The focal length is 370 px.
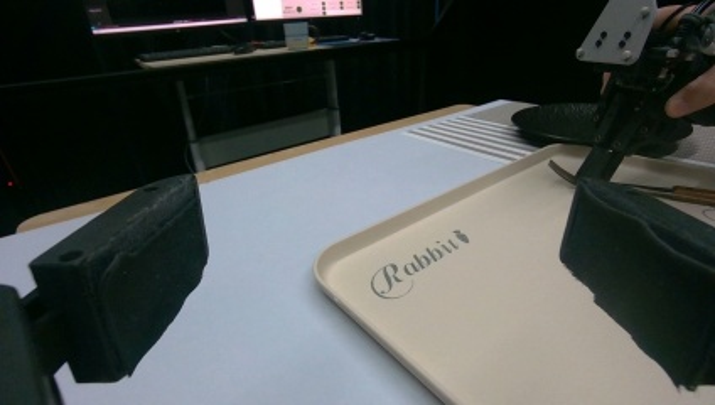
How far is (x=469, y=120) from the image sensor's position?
2.071ft

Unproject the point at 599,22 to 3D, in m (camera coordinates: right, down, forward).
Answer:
(0.206, -0.151, 0.305)

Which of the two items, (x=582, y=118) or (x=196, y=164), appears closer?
(x=582, y=118)

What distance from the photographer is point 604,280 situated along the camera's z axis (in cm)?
7.9

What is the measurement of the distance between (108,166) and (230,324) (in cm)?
160.9

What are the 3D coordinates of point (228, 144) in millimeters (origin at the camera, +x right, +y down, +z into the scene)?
(-589, -266, 1688)

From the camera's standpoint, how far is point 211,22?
60.73 inches

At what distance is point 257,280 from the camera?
0.266m

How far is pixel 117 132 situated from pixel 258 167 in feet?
4.355

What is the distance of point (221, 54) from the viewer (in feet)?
4.286

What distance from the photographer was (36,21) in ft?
4.084

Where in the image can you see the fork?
(666,193)

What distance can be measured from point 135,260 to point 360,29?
6.620 feet

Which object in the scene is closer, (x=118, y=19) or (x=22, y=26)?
(x=22, y=26)

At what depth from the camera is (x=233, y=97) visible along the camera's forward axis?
5.584ft

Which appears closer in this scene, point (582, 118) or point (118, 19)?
point (582, 118)

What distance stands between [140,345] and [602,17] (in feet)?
1.268

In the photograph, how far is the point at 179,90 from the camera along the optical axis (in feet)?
4.873
